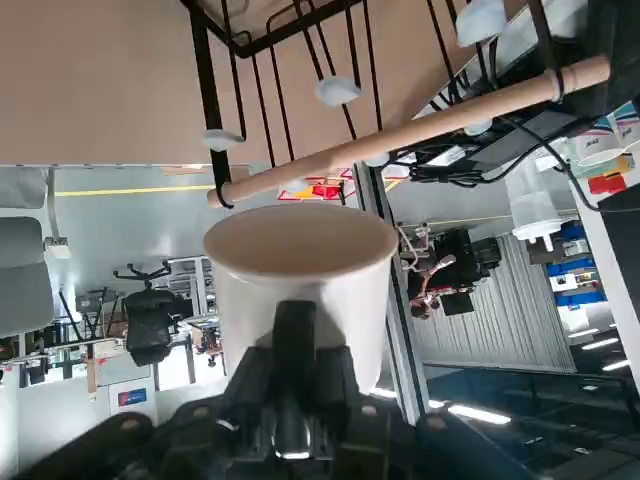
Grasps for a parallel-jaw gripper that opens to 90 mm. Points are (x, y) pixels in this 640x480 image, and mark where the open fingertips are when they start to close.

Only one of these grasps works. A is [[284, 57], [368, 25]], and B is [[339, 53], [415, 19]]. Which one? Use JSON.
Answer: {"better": "A", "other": "finger_hits_object"}

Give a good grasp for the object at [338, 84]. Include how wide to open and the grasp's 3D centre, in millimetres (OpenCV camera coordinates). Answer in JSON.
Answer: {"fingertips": [[288, 57], [369, 35]], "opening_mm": 44, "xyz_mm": [3, -106, 206]}

